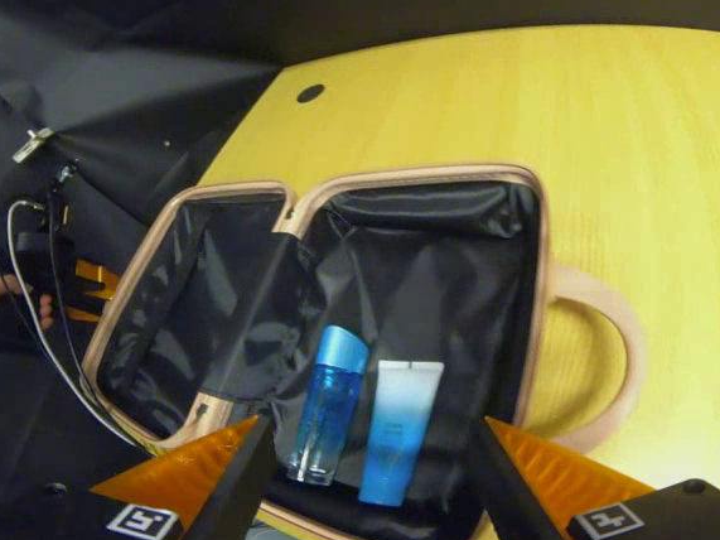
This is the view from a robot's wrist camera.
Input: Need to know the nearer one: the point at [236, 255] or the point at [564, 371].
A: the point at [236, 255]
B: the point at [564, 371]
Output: B
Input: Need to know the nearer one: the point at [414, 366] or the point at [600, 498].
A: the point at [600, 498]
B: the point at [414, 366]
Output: A
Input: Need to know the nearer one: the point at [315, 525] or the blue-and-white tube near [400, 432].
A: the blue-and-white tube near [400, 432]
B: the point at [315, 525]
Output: B
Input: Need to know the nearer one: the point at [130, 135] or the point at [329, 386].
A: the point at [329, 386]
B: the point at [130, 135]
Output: A
